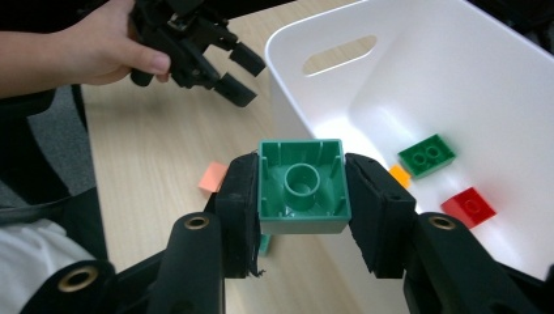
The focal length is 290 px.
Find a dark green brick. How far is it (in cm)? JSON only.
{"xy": [426, 156], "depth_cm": 29.7}
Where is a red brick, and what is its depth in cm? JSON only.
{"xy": [468, 204], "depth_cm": 27.2}
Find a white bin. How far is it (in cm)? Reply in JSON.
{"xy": [340, 67], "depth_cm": 28.5}
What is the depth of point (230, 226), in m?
0.07
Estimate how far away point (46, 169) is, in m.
0.42
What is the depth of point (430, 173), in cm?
30.1
